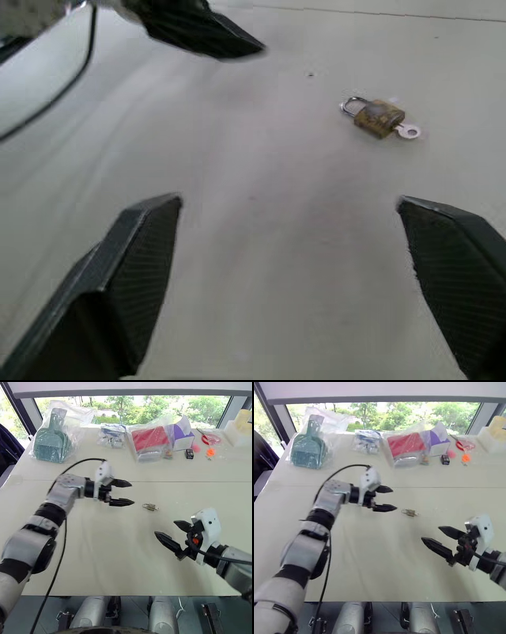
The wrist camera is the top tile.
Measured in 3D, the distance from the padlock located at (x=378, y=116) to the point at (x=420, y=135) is 3 cm.
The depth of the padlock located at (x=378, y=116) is 20 cm.
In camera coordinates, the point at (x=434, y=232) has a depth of 8 cm.
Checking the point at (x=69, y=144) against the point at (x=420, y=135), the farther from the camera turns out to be the point at (x=69, y=144).
